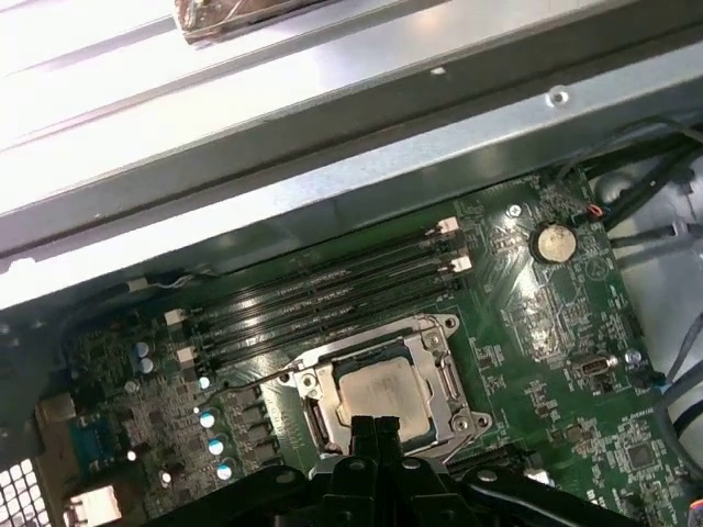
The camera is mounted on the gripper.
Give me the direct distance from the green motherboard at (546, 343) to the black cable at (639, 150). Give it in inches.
4.9
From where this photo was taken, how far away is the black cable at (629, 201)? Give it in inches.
9.5
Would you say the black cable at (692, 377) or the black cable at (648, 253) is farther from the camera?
black cable at (648, 253)
